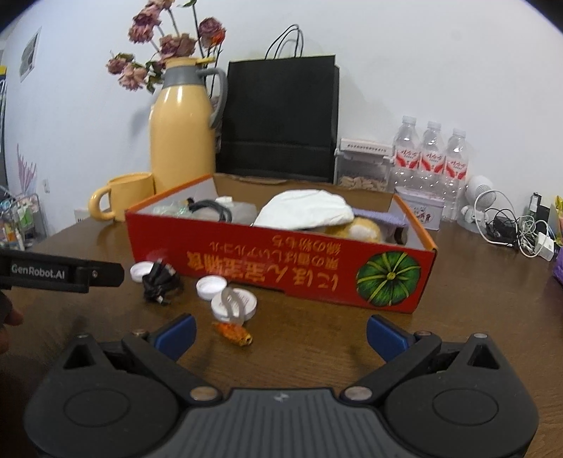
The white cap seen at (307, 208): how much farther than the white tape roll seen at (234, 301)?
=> About 7.3 centimeters.
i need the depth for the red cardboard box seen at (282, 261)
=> About 23.4 centimeters.
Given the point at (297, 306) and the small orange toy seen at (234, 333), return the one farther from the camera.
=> The point at (297, 306).
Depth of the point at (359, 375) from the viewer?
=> About 16.0 centimeters.
